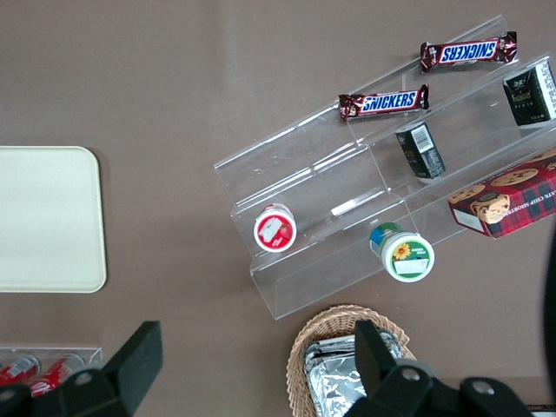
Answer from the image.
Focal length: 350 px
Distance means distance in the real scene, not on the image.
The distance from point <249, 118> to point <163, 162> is 6 inches.
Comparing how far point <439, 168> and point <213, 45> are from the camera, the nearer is point <439, 168>.
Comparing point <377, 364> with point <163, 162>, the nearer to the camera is point <377, 364>.
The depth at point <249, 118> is 22 inches.
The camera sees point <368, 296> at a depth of 24 inches.
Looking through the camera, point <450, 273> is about 23 inches away.
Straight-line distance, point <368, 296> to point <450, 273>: 6 inches.
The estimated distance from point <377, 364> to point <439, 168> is 16 inches.
